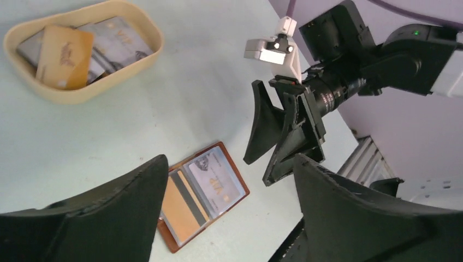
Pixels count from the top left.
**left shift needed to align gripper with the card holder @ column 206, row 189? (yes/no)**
Yes

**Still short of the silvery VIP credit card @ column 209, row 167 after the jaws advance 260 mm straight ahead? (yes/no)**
No

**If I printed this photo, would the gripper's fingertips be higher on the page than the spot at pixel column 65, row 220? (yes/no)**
Yes.

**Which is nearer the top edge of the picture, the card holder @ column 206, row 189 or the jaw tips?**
The jaw tips are nearer the top of the picture than the card holder @ column 206, row 189.

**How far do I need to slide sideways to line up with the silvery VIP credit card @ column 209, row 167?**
The left/right displacement of the silvery VIP credit card @ column 209, row 167 relative to the tool tip is 34 mm left.

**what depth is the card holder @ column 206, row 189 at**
Relative to the camera, the card holder @ column 206, row 189 sits at a depth of 358 mm.

